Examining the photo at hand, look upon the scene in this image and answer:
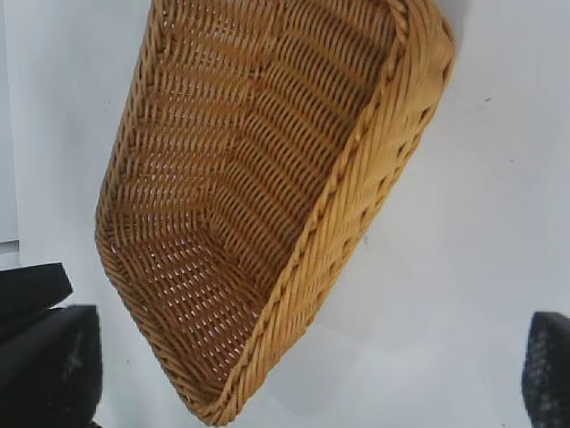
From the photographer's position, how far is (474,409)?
31.3 cm

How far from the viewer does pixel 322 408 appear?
1.287 ft

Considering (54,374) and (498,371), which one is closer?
(54,374)

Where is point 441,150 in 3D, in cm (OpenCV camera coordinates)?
(8.7, -3.6, 31.8)

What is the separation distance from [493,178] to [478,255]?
0.04 metres

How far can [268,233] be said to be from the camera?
413 mm

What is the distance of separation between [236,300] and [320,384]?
8.1 centimetres

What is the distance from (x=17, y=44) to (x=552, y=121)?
638 millimetres

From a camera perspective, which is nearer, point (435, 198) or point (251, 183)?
point (435, 198)

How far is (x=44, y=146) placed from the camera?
664 mm

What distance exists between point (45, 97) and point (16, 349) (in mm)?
617

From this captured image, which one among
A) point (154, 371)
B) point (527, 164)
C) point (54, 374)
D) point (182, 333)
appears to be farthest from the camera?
point (154, 371)

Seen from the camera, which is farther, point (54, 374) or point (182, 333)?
point (182, 333)

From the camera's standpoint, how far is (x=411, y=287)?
1.104ft

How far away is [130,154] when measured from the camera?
1.259ft

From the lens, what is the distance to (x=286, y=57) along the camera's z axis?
1.277 ft

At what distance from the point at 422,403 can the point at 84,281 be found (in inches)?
15.80

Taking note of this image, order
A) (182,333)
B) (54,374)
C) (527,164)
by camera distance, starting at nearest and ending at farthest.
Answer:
1. (54,374)
2. (527,164)
3. (182,333)

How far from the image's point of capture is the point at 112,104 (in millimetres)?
559

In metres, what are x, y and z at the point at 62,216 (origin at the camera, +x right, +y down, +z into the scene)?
(-0.238, 0.003, 0.643)

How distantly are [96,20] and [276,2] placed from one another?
10.43 inches

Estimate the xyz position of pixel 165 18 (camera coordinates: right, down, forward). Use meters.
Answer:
(-0.073, -0.120, 0.358)

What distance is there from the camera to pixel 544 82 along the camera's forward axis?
277 millimetres
